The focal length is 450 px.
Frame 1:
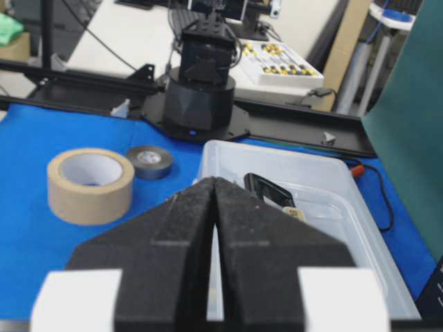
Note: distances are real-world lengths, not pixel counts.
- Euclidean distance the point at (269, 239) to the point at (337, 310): 2 centimetres
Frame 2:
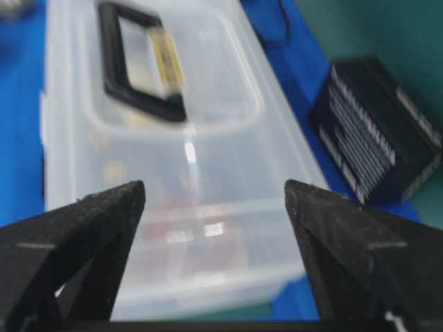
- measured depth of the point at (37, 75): 51 centimetres
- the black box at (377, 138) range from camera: 40 centimetres
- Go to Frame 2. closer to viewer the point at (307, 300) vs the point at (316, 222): The point at (316, 222)
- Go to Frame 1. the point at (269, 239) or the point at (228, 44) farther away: The point at (228, 44)
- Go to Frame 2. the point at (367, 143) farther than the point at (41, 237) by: 32 centimetres
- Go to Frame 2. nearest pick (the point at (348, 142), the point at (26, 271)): The point at (26, 271)
